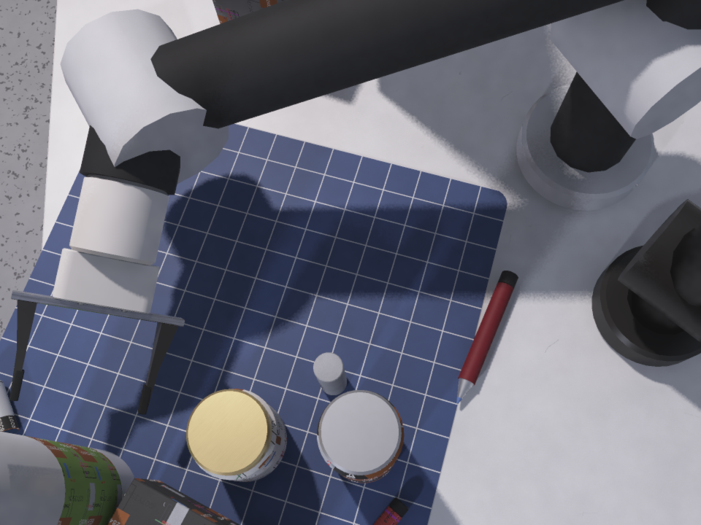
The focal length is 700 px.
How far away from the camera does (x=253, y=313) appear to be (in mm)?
683

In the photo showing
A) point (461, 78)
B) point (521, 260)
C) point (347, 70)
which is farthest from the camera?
point (461, 78)

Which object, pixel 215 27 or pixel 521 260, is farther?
pixel 521 260

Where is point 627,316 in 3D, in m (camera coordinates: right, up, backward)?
(0.251, -0.049, -0.635)

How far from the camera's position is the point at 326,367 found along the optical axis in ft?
1.918

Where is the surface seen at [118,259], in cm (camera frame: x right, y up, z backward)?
(-18.2, 0.3, -54.7)

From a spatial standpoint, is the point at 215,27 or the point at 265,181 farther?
the point at 265,181

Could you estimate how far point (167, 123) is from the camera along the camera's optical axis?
1.738ft

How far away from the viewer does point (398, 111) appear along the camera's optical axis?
0.751 meters

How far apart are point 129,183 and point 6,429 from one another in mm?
267

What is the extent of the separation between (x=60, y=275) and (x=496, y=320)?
38.3cm

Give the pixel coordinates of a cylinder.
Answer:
[330,373]

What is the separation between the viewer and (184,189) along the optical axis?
0.729 meters

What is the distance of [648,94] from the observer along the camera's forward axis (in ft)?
1.673

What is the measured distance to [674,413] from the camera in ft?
2.099

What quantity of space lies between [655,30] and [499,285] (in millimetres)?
262

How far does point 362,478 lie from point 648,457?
286 mm

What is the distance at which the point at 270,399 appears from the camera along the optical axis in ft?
2.150
